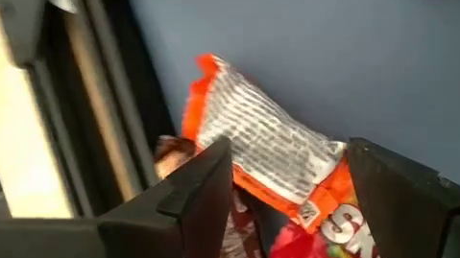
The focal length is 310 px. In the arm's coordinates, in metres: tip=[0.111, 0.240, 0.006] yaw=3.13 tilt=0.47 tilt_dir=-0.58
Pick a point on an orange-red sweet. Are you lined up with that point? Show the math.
Orange-red sweet: pixel (238, 119)
Going straight down, the gripper lands at: (289, 156)
Gap right in the picture ≈ -0.016 m
Gap up in the picture ≈ 0.013 m
Picture right, in the arm's axes = (cos(yaw), sin(yaw)) = (cos(3.13), sin(3.13)) = (-1.000, 0.012)
Picture up, in the arm's axes = (-sin(yaw), cos(yaw)) = (-0.012, -1.000)
Move = gap right × picture right + gap up × picture up = -0.016 × (-1.000, 0.012) + 0.013 × (-0.012, -1.000) = (0.016, -0.013) m
Goal = tip + move = (0.111, 0.240) + (0.016, -0.013) = (0.127, 0.227) m
Distance to move = √(0.016² + (-0.013)²) = 0.021 m
Lined up (within 0.02 m)? 0.021 ≥ 0.02, so no
